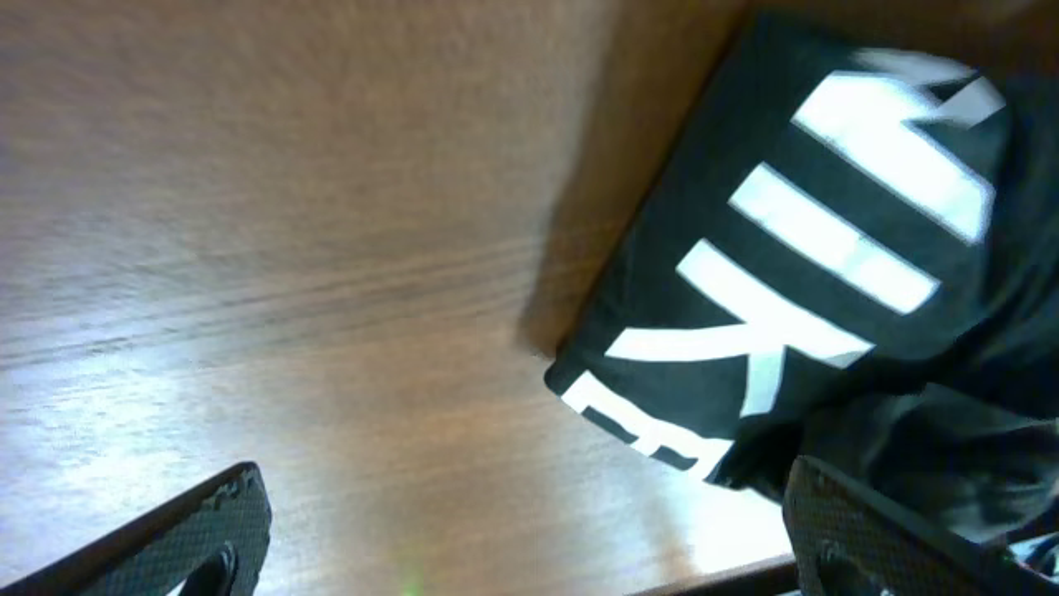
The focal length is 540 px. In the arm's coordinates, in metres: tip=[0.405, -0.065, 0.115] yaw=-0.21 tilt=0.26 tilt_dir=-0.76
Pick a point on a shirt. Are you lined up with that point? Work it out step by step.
Shirt: pixel (861, 249)
Where the gripper would land: (453, 201)
Offset right in the picture ≈ 0.123 m
Offset up in the picture ≈ 0.000 m
Picture right, in the arm's axes = (cos(yaw), sin(yaw)) = (cos(-0.21), sin(-0.21)) = (0.978, -0.208)
Picture up, in the arm's axes = (-sin(yaw), cos(yaw)) = (0.208, 0.978)
Move = offset right · picture right + offset up · picture up = 0.123 · (0.978, -0.208) + 0.000 · (0.208, 0.978) = (0.120, -0.026) m
Target = tip + move = (0.405, -0.065) + (0.120, -0.026) = (0.525, -0.091) m
Length of the move = √(0.120² + (-0.026)²) = 0.123 m
Lined up (within 0.02 m)? 0.123 ≥ 0.02, so no
